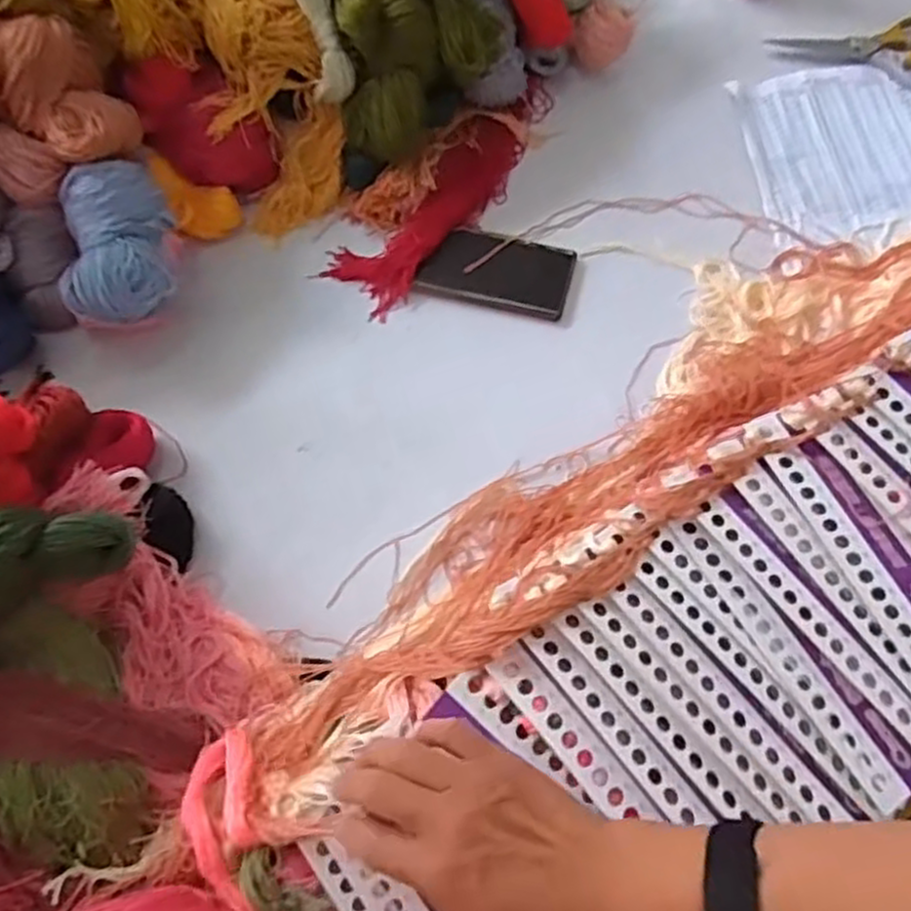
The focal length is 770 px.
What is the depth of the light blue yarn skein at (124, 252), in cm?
66.4
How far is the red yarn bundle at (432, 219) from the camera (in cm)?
74.8
